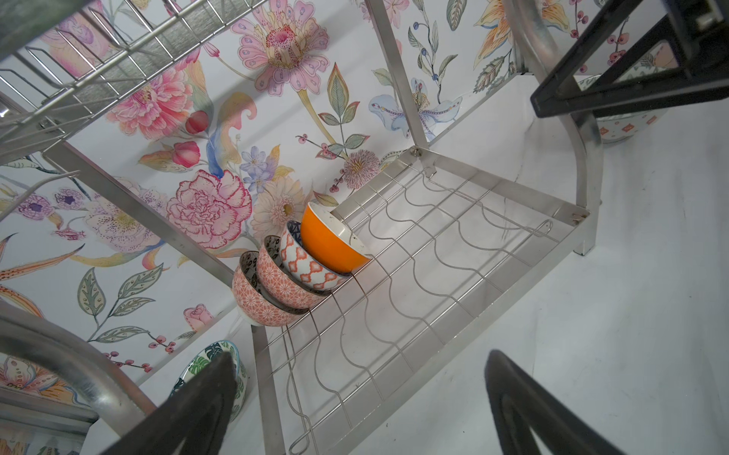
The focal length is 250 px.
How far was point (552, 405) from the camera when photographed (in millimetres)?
68

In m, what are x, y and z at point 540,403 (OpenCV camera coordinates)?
(0.049, 0.046, 0.069)

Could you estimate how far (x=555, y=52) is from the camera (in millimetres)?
189

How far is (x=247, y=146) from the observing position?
1.508ft

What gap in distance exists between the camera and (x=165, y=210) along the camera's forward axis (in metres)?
0.441

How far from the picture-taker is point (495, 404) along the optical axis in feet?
0.294

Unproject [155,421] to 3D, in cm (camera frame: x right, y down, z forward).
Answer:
(-5.2, 4.7, 6.4)

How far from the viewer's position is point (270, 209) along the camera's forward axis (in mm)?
519

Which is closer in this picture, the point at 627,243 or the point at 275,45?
the point at 627,243

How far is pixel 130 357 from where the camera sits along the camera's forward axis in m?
0.511

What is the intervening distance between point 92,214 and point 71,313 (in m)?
0.179

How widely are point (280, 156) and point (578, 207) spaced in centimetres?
44.9

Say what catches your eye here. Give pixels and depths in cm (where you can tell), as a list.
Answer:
- wavy wires (434, 251)
- orange bowl (331, 240): 30.8 cm

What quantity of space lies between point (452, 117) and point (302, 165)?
37.0cm

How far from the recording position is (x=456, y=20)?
530 mm

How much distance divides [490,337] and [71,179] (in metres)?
0.598

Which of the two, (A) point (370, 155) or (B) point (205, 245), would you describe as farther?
(A) point (370, 155)
